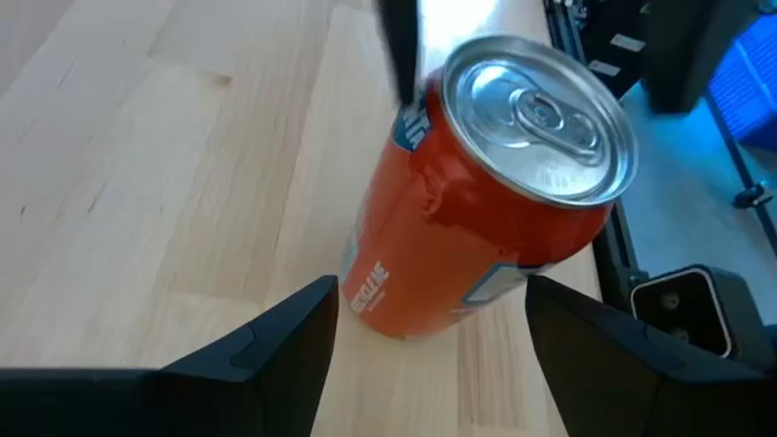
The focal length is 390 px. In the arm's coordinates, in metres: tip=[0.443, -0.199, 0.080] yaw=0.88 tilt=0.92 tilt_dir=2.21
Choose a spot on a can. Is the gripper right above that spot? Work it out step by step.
Can: at (503, 175)
Going straight down, the gripper lands at: (360, 355)
Error right in the picture ≈ 0.003 m
Error up in the picture ≈ 0.013 m
Picture right, in the arm's axes = (cos(yaw), sin(yaw)) = (cos(0.88), sin(0.88)) = (0.637, 0.771)
Picture up, in the arm's axes = (-sin(yaw), cos(yaw)) = (-0.771, 0.637)
Move = error right × picture right + error up × picture up = 0.003 × (0.637, 0.771) + 0.013 × (-0.771, 0.637) = (-0.008, 0.011) m
New position = tip + move = (0.443, -0.199) + (-0.008, 0.011) = (0.435, -0.188) m
Length of the move = √((-0.008)² + 0.011²) = 0.014 m
Lined up (within 0.02 m)? 0.014 < 0.02, so yes
